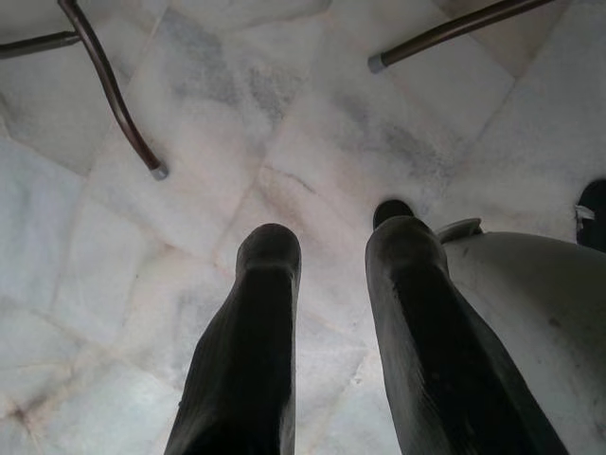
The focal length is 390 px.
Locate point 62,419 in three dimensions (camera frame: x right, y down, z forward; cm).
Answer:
(-44.0, 34.9, 69.4)

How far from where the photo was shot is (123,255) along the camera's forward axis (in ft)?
2.116

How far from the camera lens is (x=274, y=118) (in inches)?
23.40

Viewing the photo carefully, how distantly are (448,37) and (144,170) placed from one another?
493mm

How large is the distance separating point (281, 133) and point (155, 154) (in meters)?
0.207

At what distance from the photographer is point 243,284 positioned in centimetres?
7.6

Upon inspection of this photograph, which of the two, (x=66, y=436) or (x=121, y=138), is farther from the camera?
(x=66, y=436)

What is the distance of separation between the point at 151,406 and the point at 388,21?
73.8 centimetres

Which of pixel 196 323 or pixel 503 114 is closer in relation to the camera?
pixel 503 114

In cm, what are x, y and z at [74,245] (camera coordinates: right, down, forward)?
(-39.5, 3.1, 65.4)

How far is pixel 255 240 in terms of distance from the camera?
95 mm

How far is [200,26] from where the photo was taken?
0.593m

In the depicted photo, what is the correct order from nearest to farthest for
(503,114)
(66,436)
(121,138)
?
1. (503,114)
2. (121,138)
3. (66,436)

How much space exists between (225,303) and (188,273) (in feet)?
1.931

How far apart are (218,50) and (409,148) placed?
0.330m

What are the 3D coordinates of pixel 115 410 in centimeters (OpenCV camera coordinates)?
(-33.6, 32.5, 67.8)

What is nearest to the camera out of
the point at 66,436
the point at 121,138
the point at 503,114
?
the point at 503,114

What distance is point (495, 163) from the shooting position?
56.6 centimetres

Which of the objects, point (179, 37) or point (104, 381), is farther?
point (104, 381)

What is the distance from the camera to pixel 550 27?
54.2cm

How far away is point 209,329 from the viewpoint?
0.238 ft

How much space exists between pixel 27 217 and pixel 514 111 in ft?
2.635

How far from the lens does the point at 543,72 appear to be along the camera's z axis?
549mm
